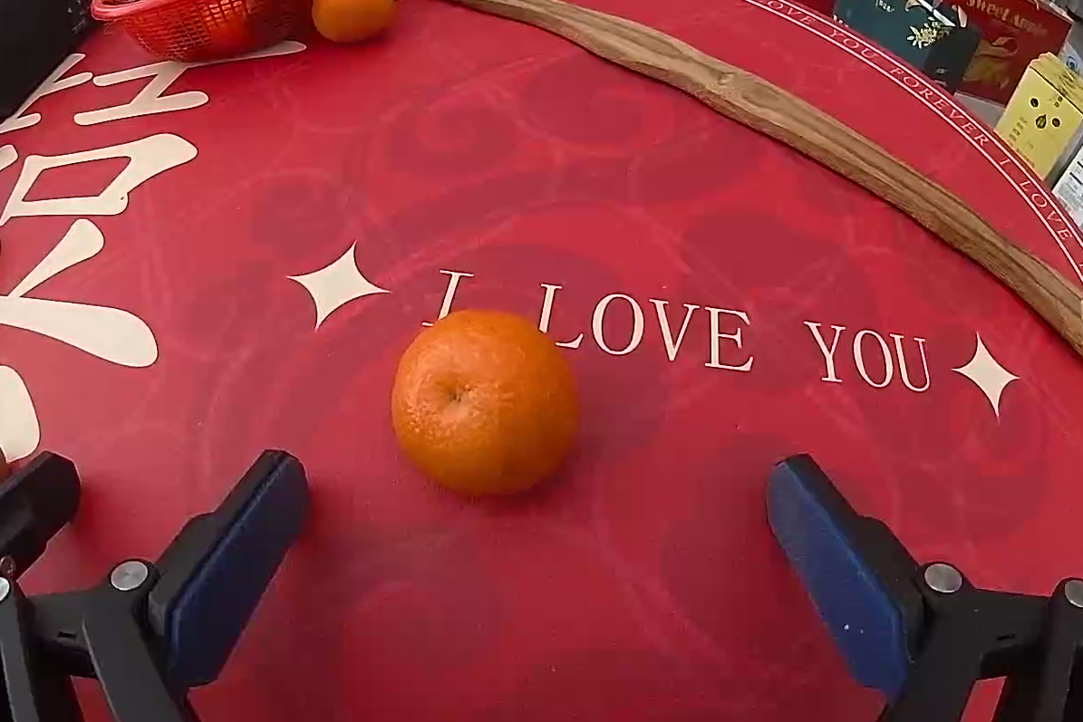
Input: Depth of the orange at (482, 404) from the viewer?
Output: That's 90 millimeters.
Input: From this photo, how wide is the orange at (482, 404)?
Output: Roughly 33 millimeters.
Input: Give the 3D distance separating the orange at (482, 404) and the long wooden back scratcher at (683, 69).
Output: They're about 159 millimeters apart.
Input: depth of the long wooden back scratcher
Output: It's 193 millimeters away.
